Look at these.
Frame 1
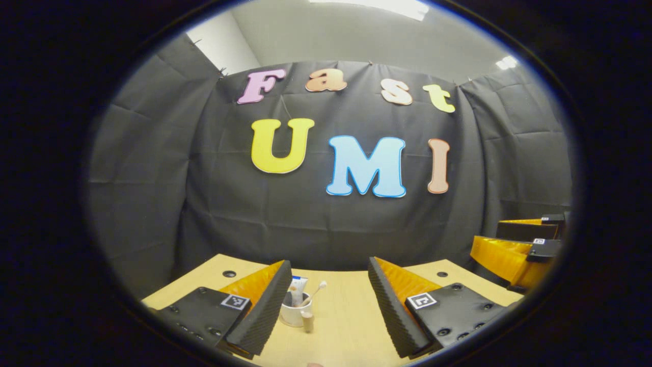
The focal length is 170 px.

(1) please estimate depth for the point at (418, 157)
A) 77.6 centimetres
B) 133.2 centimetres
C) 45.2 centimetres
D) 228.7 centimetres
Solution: A
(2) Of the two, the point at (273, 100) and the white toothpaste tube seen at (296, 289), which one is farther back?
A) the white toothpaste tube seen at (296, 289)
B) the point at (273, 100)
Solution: B
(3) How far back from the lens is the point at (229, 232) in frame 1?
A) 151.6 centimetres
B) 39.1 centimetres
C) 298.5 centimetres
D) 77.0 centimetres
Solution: D
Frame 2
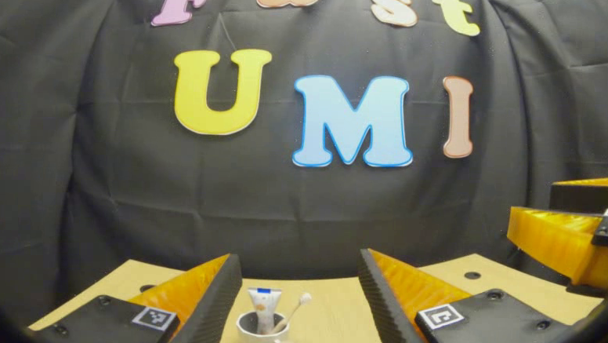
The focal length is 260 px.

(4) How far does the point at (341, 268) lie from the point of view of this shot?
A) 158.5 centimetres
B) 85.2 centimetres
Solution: B
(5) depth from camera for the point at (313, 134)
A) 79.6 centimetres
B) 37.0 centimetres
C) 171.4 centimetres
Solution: A
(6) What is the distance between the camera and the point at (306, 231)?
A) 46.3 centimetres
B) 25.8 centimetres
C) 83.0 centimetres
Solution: C
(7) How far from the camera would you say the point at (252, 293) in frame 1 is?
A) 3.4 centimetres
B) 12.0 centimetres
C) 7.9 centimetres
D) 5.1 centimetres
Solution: C
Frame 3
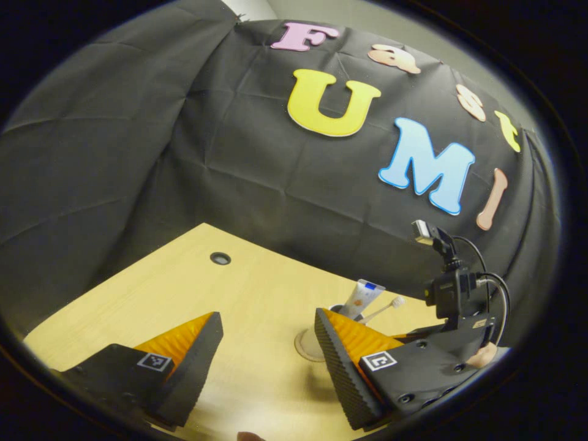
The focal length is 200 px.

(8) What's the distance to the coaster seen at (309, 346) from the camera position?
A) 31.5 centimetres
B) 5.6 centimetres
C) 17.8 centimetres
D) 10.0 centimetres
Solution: A
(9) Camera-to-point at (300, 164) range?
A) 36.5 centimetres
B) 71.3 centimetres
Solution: B
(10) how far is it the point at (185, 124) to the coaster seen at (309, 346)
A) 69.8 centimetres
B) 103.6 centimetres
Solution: B
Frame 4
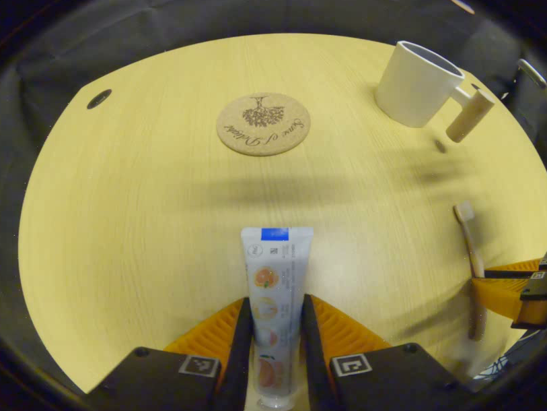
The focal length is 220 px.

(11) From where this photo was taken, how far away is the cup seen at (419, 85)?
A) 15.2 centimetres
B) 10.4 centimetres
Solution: A
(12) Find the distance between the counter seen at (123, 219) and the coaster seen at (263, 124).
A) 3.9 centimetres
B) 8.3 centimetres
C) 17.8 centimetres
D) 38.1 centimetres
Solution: C
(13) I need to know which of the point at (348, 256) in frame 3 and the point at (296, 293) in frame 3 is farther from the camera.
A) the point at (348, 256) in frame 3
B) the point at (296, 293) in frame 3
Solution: A
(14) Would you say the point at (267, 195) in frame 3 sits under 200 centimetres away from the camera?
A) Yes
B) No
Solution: A
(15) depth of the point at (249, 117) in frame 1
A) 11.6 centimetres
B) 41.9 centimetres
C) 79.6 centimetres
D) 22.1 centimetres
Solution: C
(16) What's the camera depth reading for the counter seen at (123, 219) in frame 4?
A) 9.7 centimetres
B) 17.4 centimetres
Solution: B
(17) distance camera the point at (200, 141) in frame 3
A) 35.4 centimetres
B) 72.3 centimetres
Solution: B
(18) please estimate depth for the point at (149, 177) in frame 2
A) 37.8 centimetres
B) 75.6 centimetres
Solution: B
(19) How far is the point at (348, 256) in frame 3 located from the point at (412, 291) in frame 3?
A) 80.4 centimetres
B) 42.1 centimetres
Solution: B
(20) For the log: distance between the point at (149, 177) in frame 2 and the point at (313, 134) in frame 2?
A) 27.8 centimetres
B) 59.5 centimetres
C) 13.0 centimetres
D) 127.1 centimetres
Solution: B
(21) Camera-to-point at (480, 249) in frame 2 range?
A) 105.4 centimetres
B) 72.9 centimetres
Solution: B
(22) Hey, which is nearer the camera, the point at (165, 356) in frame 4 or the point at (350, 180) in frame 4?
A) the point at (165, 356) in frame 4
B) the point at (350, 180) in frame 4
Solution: A
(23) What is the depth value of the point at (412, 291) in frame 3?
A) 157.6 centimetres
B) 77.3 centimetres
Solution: B
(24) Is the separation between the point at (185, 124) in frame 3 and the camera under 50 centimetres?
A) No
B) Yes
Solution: A
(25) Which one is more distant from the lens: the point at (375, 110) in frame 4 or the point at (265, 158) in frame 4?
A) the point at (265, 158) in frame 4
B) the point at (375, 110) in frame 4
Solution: B
